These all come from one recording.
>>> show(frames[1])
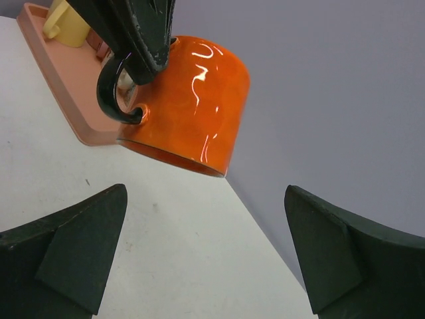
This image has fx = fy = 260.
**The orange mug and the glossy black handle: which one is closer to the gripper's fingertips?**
orange mug

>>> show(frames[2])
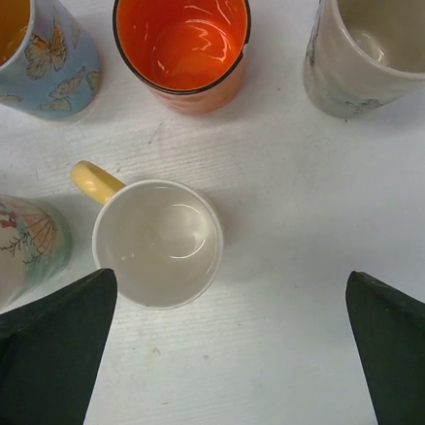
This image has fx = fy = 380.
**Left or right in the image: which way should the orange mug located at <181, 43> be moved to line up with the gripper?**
right

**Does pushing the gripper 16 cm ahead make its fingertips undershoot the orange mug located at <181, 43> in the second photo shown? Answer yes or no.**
Yes.

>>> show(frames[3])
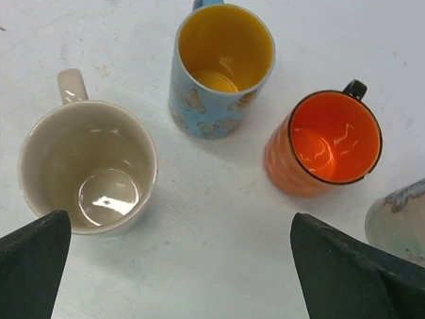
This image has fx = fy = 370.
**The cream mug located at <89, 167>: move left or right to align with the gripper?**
right

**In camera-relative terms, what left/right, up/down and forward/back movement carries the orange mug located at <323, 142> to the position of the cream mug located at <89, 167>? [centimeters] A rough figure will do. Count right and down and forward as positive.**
[-24, 3, -5]

